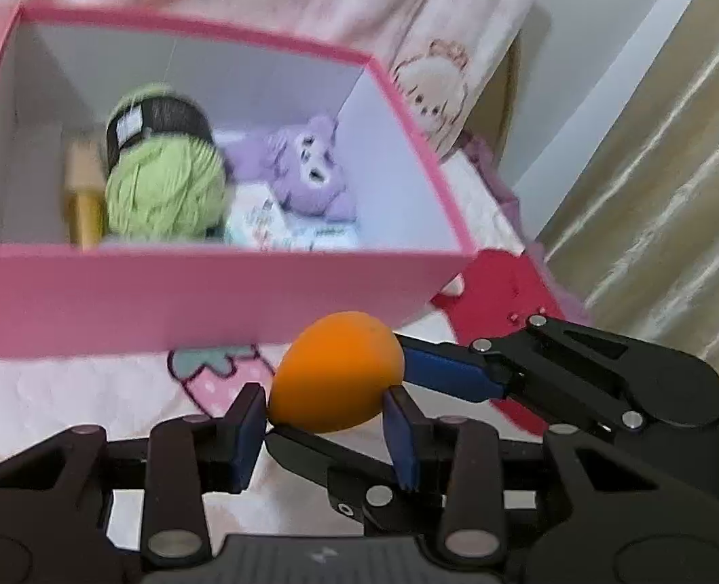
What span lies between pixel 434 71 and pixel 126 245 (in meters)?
0.327

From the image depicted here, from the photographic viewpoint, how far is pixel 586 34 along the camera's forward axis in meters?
0.771

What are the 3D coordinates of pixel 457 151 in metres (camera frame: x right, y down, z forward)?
(0.119, -0.168, 0.589)

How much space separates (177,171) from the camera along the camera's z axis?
0.912 ft

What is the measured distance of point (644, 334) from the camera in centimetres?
72.4

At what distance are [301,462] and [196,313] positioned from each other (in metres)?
0.137

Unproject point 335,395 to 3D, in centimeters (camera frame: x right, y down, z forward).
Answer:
(-0.7, 3.3, 15.8)

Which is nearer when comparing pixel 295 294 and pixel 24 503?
pixel 24 503

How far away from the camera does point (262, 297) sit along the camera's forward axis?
26.6 centimetres

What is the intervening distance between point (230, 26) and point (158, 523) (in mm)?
351

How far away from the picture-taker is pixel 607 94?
878 millimetres

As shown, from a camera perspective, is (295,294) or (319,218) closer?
(295,294)

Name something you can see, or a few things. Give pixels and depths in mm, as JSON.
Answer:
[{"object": "purple plush bear", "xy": [311, 169], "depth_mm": 389}, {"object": "pink box", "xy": [193, 294], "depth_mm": 242}, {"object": "small printed packet", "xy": [282, 222], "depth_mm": 345}]

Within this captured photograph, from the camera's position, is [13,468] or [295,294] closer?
[13,468]

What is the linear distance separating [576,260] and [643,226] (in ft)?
0.425

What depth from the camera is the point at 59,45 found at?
0.912 feet

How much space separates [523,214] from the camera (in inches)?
42.37

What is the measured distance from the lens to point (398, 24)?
410mm
